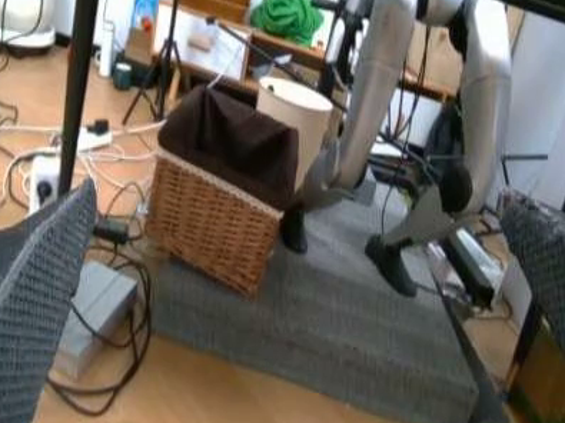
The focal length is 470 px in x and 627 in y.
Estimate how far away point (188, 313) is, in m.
1.077
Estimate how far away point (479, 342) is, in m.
1.449
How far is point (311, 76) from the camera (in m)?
2.270
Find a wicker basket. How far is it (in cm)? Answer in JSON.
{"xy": [208, 222], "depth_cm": 107.2}
